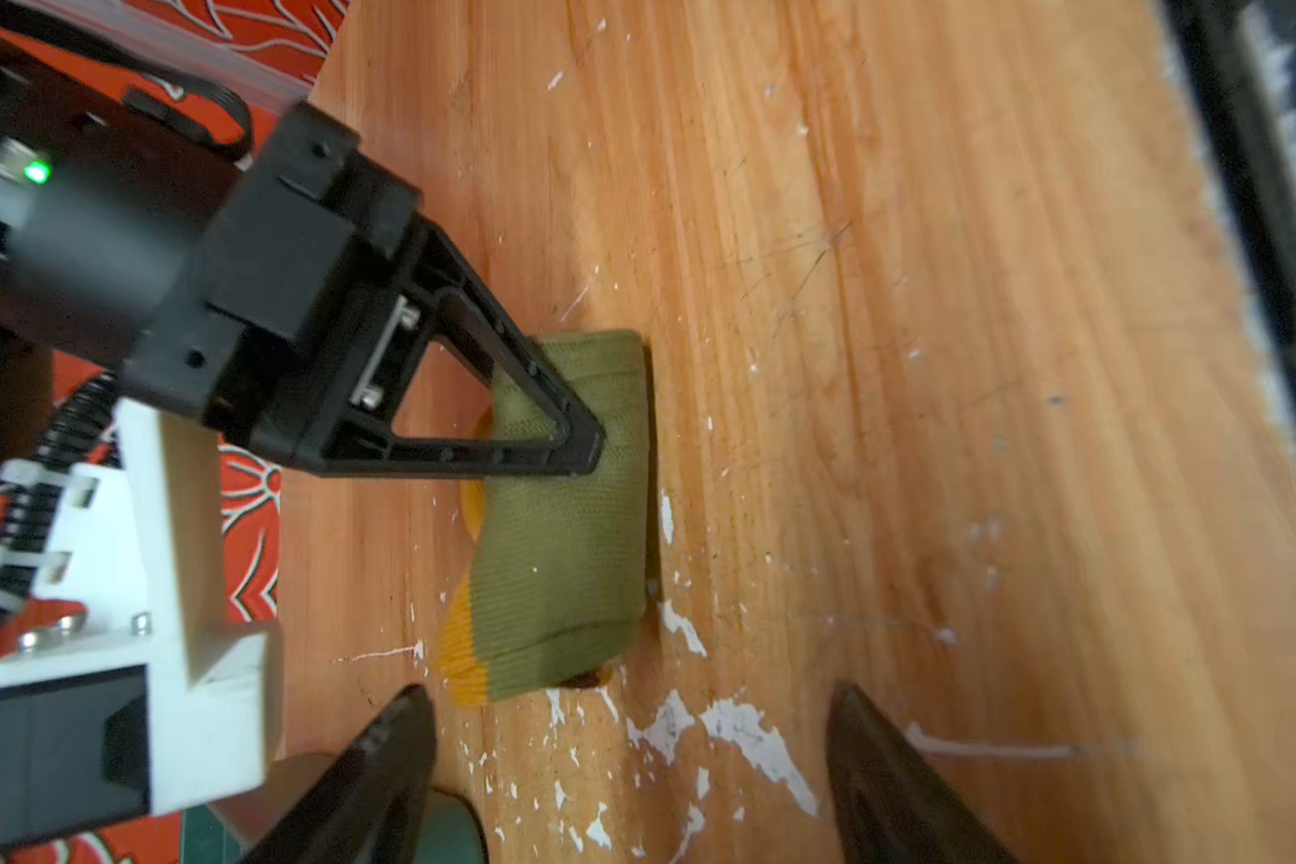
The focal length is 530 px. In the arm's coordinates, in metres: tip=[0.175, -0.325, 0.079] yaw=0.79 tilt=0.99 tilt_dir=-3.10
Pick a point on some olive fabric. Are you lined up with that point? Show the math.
Olive fabric: pixel (566, 525)
Spot straight below the gripper: (811, 637)
Offset right in the image ≈ -0.054 m
Offset up in the image ≈ 0.026 m
Image right, in the arm's axes = (cos(yaw), sin(yaw)) = (cos(0.79), sin(0.79)) = (0.704, 0.710)
Image up, in the arm's axes = (-sin(yaw), cos(yaw)) = (-0.710, 0.704)
Move = offset right × image right + offset up × image up = -0.054 × (0.704, 0.710) + 0.026 × (-0.710, 0.704) = (-0.056, -0.020) m
Goal = tip + move = (0.175, -0.325) + (-0.056, -0.020) = (0.119, -0.345) m
Length of the move = √((-0.056)² + (-0.020)²) = 0.059 m
Lined up (within 0.02 m)? 0.059 ≥ 0.02, so no
